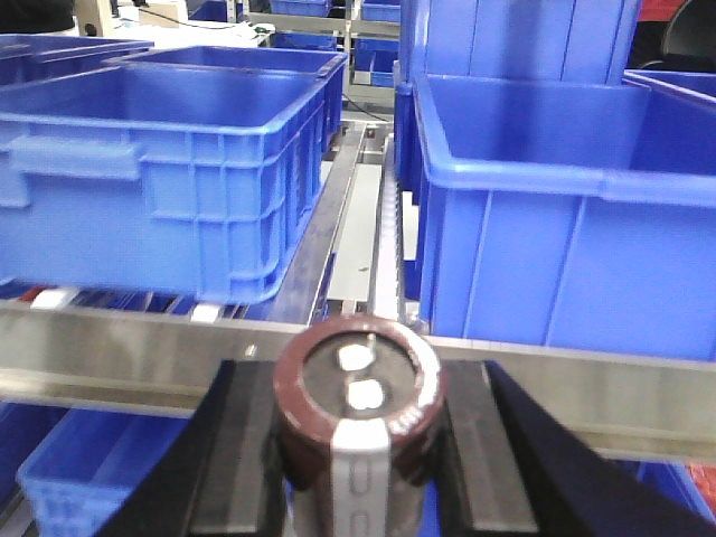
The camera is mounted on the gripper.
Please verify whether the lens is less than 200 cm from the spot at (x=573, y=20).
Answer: Yes.
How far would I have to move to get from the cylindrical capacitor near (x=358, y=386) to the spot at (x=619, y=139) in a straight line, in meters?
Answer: The cylindrical capacitor near (x=358, y=386) and the spot at (x=619, y=139) sit about 0.798 m from each other.
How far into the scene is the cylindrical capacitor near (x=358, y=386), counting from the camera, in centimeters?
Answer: The distance from the camera to the cylindrical capacitor near (x=358, y=386) is 9.2 cm.
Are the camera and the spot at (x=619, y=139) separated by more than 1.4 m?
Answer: No.
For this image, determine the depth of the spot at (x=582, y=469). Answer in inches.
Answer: The distance from the camera to the spot at (x=582, y=469) is 3.0 in.
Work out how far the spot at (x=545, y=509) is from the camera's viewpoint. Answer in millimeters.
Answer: The spot at (x=545, y=509) appears at a camera distance of 74 mm.
